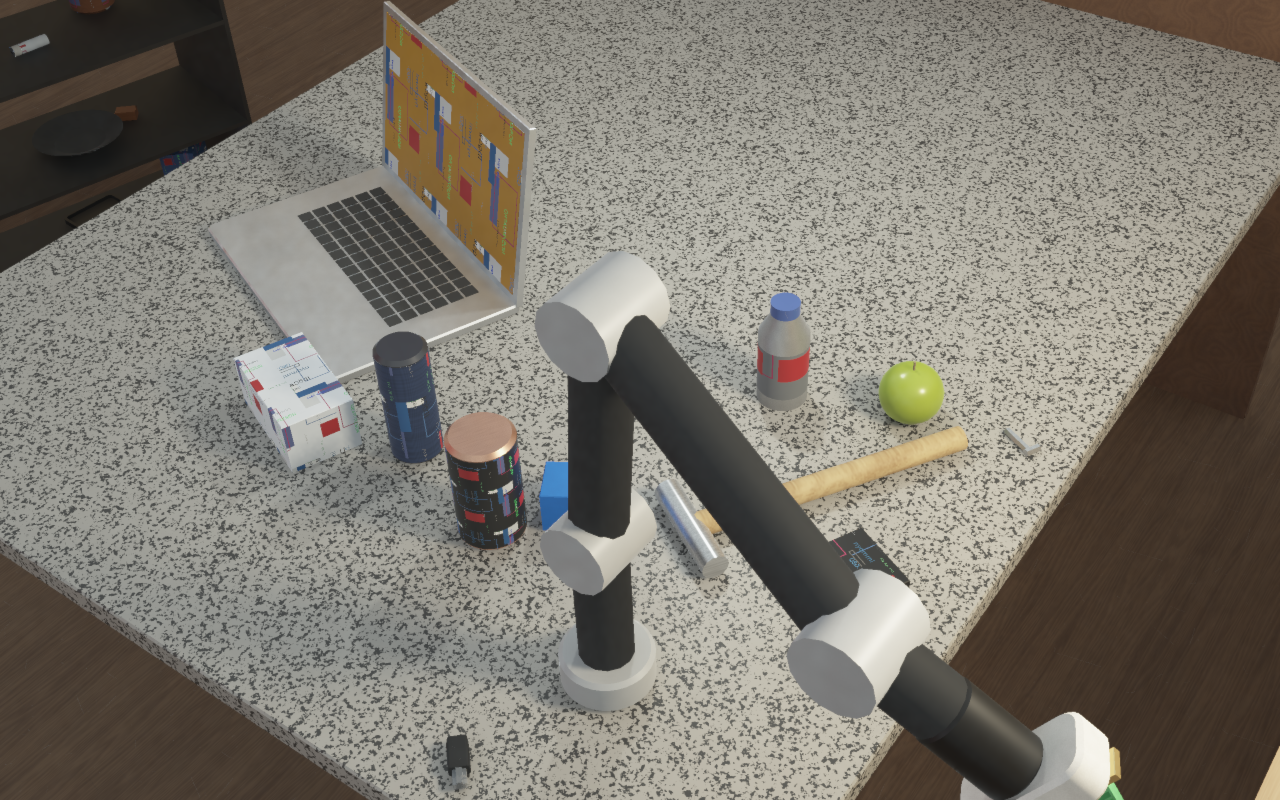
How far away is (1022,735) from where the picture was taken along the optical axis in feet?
3.040

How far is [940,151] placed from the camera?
1877mm

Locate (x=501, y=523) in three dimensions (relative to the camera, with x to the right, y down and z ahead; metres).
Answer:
(-0.128, 0.114, 1.357)

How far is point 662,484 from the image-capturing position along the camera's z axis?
1.405 metres

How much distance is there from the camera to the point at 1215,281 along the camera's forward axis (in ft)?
7.447

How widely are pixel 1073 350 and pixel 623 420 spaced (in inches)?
28.27

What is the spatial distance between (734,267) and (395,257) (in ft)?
1.298

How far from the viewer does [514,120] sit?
153.9 cm

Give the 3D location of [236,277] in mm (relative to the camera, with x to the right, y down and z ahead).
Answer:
(-472, -143, 1720)

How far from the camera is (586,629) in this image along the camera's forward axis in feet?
3.933

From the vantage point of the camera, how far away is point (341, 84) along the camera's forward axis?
6.741ft

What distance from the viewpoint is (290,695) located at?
126.2 centimetres

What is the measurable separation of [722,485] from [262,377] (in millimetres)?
708

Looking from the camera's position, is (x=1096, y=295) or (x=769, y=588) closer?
(x=769, y=588)

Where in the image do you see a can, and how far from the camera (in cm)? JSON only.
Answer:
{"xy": [408, 396], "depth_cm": 140.9}

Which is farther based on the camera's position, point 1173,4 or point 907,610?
point 1173,4

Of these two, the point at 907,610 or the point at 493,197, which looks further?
the point at 493,197

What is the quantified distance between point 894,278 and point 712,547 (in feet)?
1.607

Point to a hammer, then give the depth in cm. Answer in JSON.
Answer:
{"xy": [802, 489], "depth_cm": 139.7}
